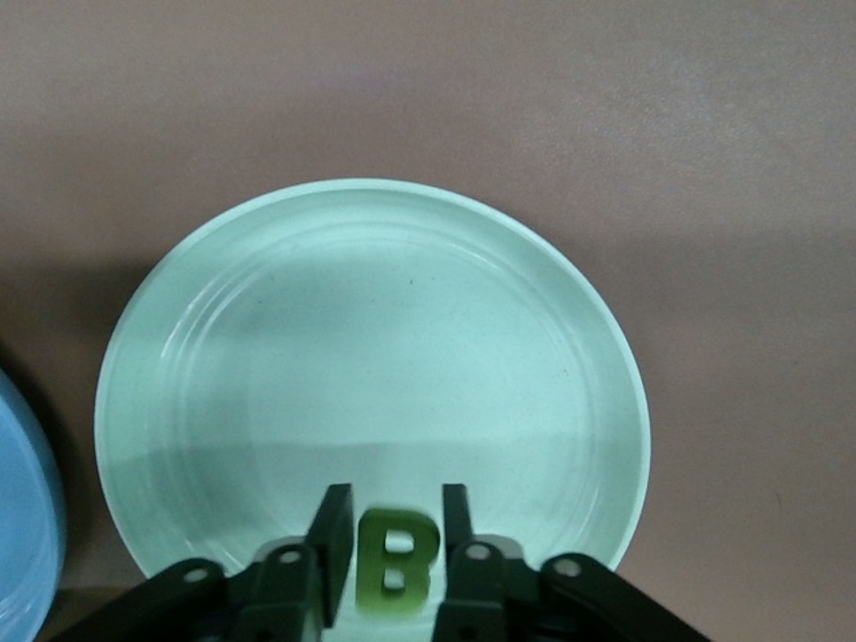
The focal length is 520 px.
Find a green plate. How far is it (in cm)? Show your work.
Location: (379, 335)
Opposite edges: (101, 379), (637, 370)
Apparent span = sqrt((637 - 101)^2 + (379 - 370)^2) = 536 px
True span: about 18.8 cm
Depth = focal length * true span / apparent span = 520 * 18.8 / 536 = 18.2 cm
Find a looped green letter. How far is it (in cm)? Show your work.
Location: (381, 595)
Opposite edges: (394, 614), (400, 509)
Apparent span = sqrt((400 - 394)^2 + (614 - 509)^2) = 105 px
True span: about 2.9 cm
Depth = focal length * true span / apparent span = 520 * 2.9 / 105 = 14.4 cm
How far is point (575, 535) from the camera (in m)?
0.201
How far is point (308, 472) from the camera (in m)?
0.211
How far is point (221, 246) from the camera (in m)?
0.179
